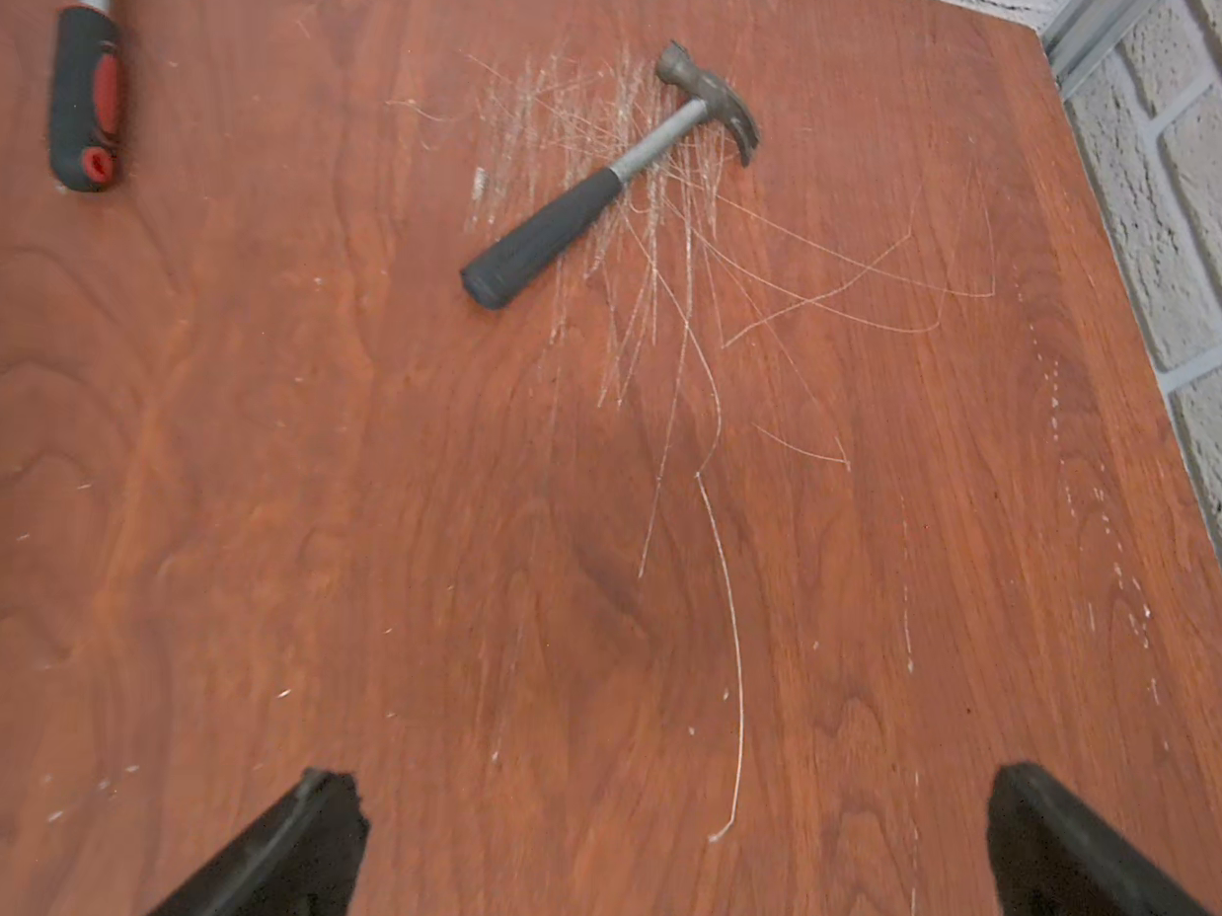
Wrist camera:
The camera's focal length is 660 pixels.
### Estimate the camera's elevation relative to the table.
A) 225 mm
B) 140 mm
A) 225 mm

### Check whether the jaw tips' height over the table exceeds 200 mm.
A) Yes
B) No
B) No

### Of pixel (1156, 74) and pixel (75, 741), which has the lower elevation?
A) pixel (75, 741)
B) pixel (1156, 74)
A) pixel (75, 741)

